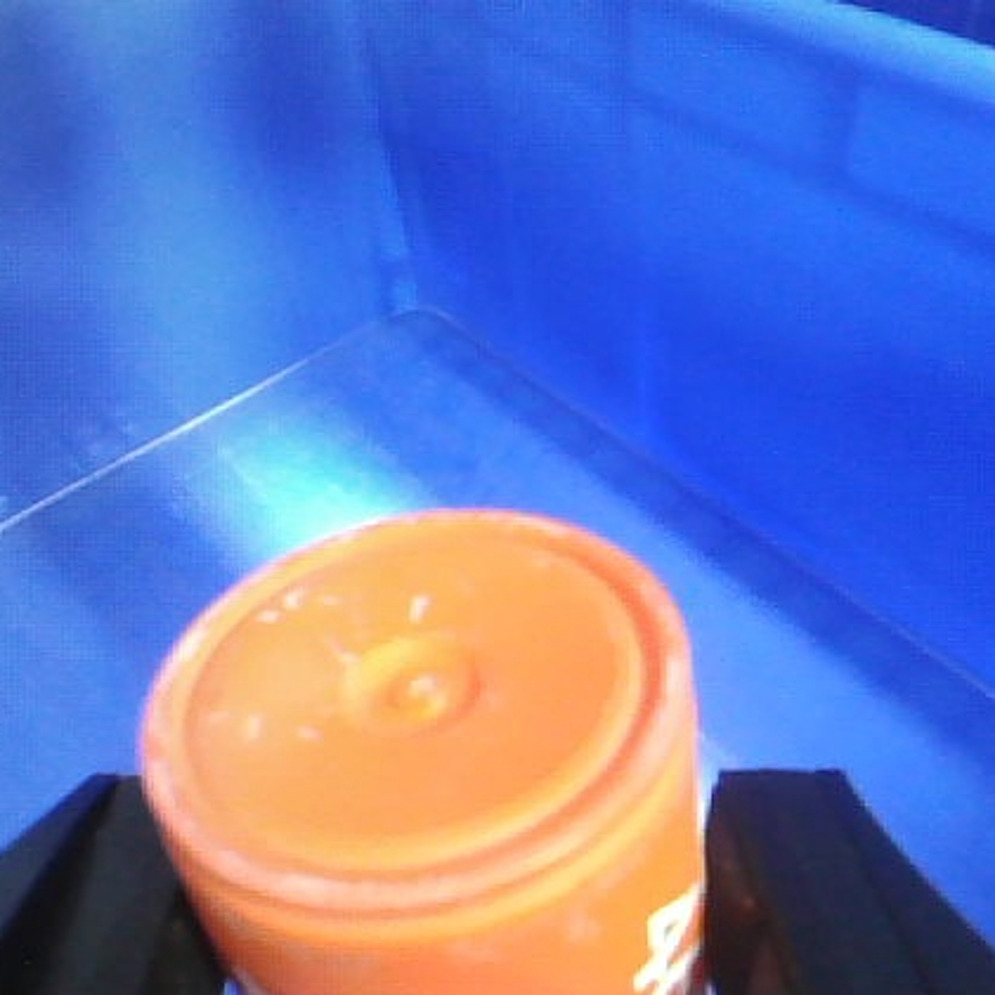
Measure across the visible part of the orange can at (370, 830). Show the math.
Physical size ≈ 3.9 cm
Endpoints: (166, 839), (695, 817)
Size in pixels = √((695 - 166)² + (839 - 817)²) = 529 px
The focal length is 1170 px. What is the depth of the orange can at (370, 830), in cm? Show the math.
Distance from the camera = focal length × physical size / size in pixels = 1170 × 3.9 / 529 = 8.6 cm
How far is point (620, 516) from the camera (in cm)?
37.0
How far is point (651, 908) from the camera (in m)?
0.086
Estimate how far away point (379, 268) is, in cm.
44.0
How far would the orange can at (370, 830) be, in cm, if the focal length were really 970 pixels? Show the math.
Distance from the camera = focal length × physical size / size in pixels = 970 × 3.9 / 529 = 7.2 cm
